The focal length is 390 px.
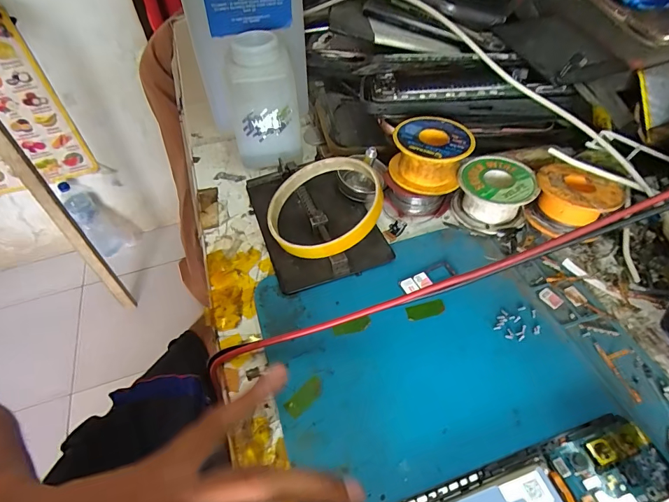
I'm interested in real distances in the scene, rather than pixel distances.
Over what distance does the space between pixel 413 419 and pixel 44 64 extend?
1446mm

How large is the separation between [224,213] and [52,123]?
4.242 feet

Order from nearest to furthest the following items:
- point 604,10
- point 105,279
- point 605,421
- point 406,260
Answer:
point 605,421
point 406,260
point 604,10
point 105,279

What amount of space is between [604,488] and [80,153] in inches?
62.34

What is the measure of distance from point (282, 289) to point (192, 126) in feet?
0.779

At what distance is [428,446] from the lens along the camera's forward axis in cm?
19.1

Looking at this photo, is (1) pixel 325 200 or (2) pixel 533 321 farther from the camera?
(1) pixel 325 200

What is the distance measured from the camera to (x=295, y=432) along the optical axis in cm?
19.6

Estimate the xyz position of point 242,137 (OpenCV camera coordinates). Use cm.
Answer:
(-7.4, -9.1, 31.6)

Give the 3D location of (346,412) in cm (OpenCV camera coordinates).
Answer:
(0.6, 8.3, 20.3)

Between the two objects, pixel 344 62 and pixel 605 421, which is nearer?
pixel 605 421

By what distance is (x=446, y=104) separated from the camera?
0.998ft

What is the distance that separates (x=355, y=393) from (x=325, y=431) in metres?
0.025

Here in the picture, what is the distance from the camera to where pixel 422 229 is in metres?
0.286

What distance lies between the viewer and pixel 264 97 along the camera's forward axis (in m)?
0.291

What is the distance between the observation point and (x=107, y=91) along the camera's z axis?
123.8 centimetres

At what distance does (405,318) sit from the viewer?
0.778ft

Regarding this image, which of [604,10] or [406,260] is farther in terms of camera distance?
[604,10]

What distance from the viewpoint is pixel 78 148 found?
132.1 centimetres

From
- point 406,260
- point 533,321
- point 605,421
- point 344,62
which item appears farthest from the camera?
point 344,62

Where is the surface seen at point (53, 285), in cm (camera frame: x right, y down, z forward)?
(-104.4, 12.7, 144.8)

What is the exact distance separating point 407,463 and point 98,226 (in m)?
1.548

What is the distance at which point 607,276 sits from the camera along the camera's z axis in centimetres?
25.6
